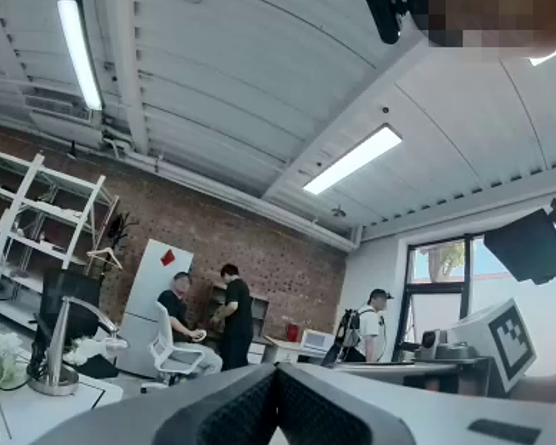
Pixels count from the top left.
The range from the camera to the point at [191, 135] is 258 cm.
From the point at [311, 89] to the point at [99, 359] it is 264 cm.
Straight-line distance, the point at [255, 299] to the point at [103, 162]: 304 cm.
